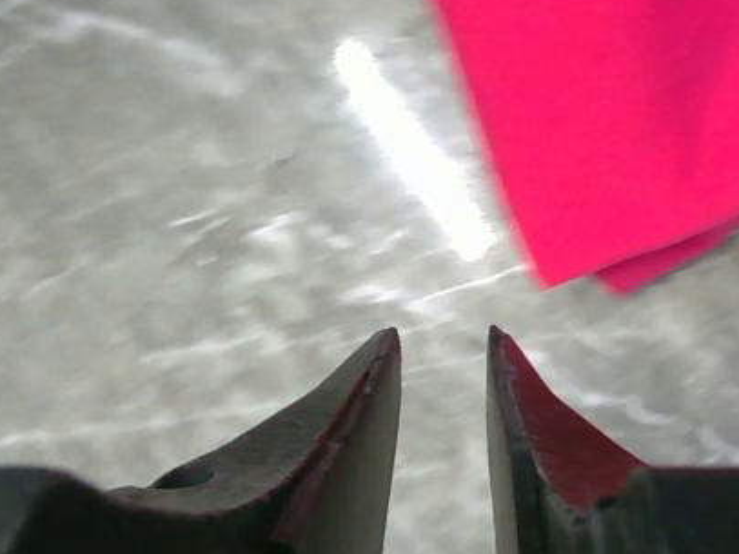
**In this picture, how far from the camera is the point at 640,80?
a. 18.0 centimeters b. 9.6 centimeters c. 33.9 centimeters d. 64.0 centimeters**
a. 18.0 centimeters

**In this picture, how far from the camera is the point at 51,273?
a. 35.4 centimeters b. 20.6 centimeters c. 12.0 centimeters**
a. 35.4 centimeters

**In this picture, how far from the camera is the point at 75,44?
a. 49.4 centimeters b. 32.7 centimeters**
b. 32.7 centimeters

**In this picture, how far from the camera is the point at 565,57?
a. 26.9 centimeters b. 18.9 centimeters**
b. 18.9 centimeters

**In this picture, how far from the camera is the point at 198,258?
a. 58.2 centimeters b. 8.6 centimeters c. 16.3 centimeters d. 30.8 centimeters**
d. 30.8 centimeters

